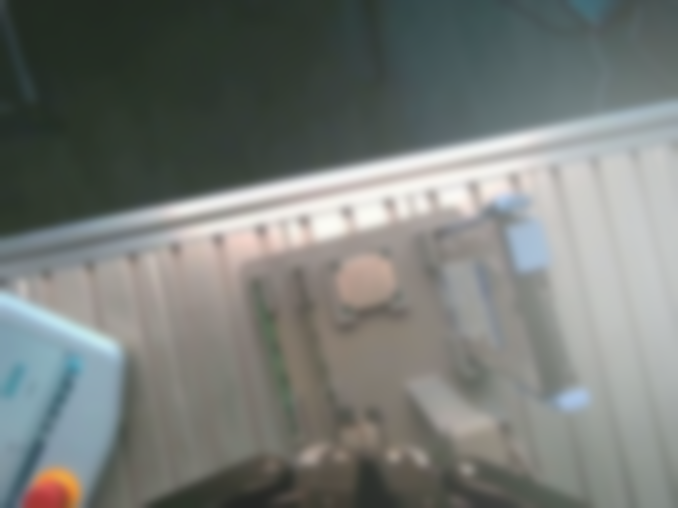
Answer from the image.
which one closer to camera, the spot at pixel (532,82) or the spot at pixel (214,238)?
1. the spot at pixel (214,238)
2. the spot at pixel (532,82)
1
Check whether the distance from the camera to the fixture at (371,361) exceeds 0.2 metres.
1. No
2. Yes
2
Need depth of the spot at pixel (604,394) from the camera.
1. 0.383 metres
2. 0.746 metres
1
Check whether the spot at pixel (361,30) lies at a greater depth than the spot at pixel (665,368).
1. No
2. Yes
2
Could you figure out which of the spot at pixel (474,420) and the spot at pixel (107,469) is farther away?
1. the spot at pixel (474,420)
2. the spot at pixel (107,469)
2
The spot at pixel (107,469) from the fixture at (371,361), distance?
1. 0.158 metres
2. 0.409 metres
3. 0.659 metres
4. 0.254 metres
4
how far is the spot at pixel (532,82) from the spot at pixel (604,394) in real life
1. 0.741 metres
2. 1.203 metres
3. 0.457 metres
2
